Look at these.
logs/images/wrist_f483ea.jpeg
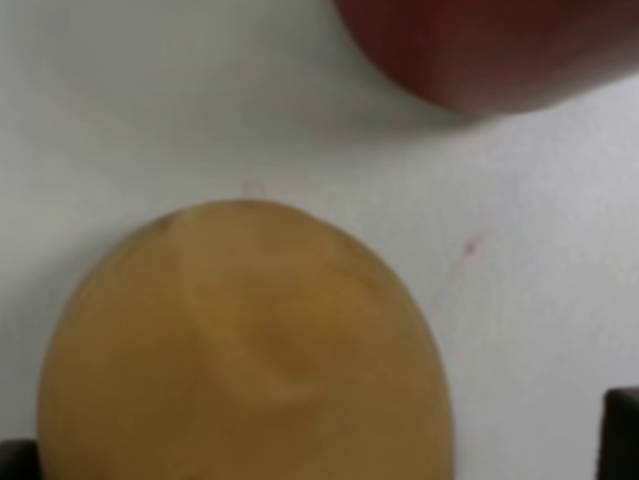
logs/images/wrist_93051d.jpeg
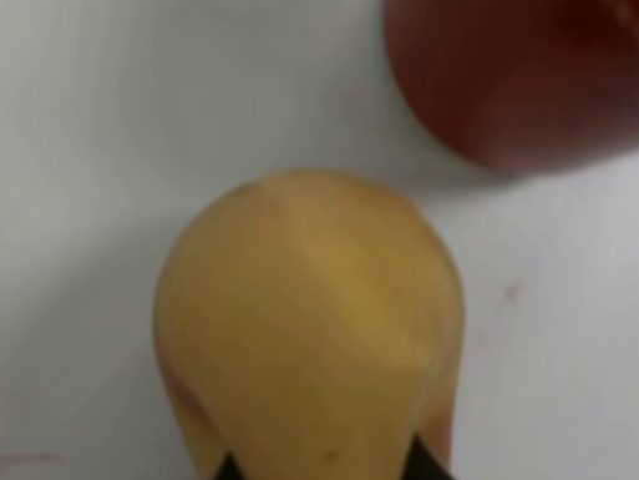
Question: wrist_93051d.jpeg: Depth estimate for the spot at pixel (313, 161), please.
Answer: About 6.1 inches.

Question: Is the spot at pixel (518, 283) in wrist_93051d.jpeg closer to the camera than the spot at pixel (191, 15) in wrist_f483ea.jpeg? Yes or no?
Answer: No.

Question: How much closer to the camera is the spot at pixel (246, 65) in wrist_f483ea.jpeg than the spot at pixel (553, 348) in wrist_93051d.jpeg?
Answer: 0.9 inches.

